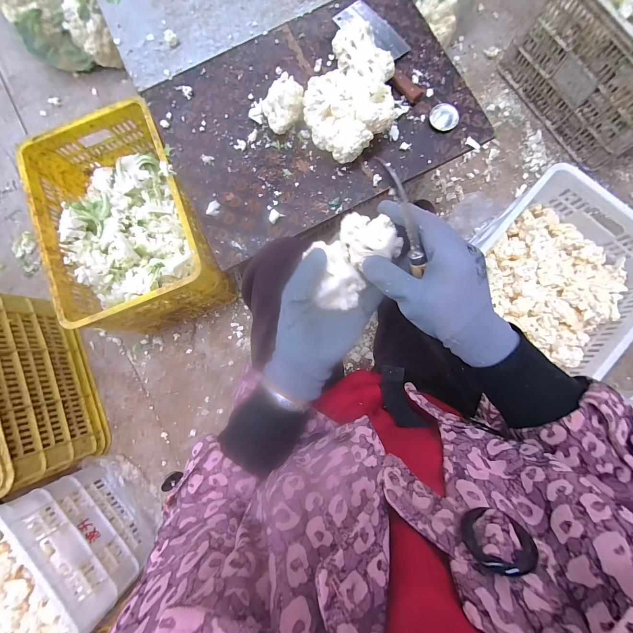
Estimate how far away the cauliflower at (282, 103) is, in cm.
67.1
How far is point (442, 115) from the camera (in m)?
0.68
